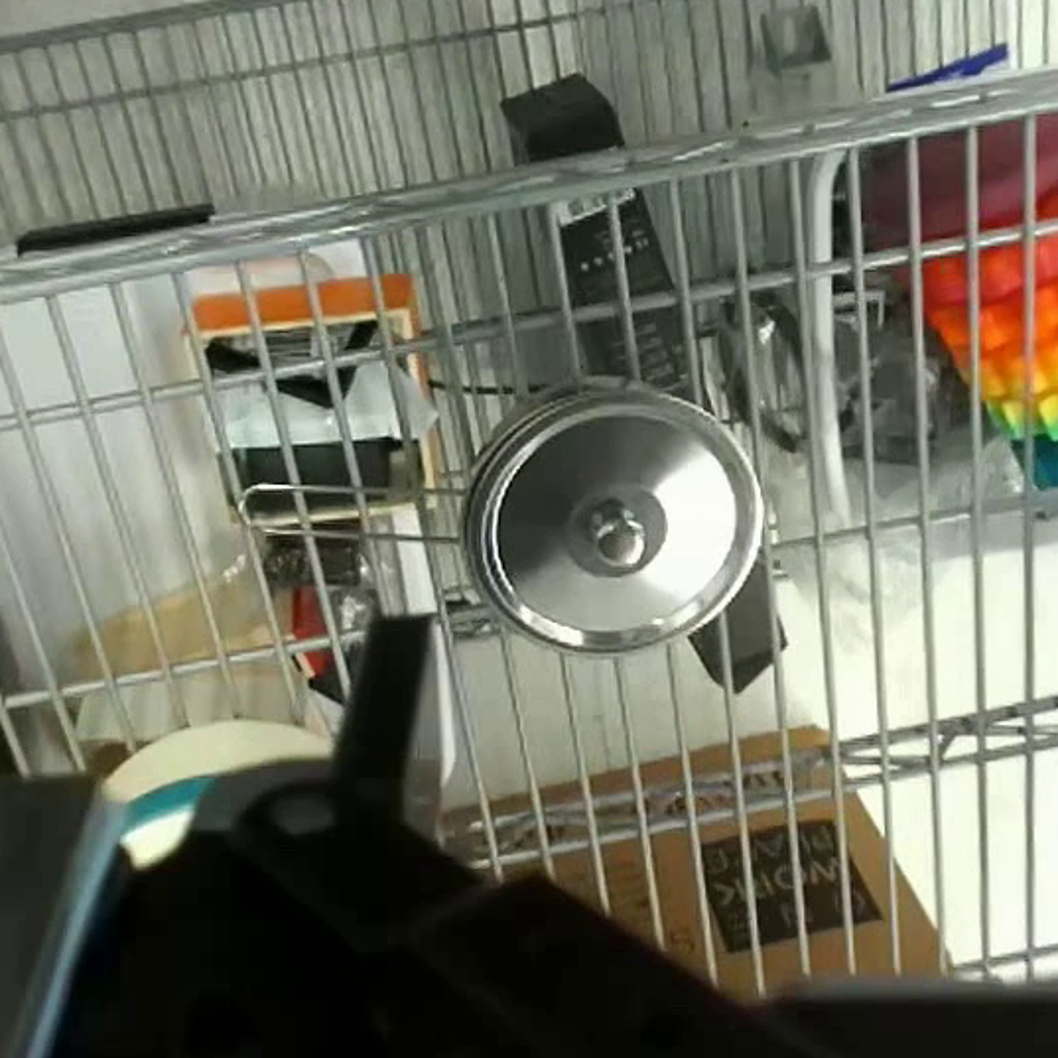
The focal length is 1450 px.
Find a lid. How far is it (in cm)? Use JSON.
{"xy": [617, 493], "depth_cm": 48.7}
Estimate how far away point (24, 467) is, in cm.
89.2
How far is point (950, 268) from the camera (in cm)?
91.7
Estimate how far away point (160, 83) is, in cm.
105.7
